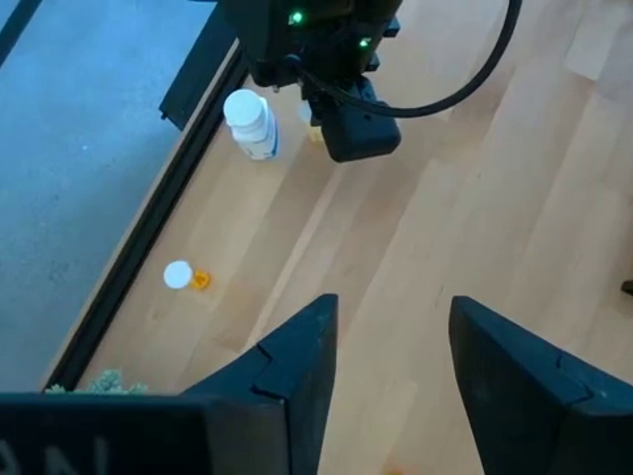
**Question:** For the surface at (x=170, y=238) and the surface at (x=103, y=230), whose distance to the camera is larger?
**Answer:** the surface at (x=103, y=230)

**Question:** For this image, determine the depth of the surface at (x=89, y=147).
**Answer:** about 54.3in

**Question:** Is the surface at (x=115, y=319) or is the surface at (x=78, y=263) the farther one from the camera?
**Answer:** the surface at (x=78, y=263)

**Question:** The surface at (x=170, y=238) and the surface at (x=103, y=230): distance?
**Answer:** about 36.9in

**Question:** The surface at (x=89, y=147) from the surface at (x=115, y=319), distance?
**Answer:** about 42.5in

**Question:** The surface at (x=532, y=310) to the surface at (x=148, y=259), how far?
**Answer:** about 16.8in

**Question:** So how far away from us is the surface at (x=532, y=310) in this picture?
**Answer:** about 17.4in

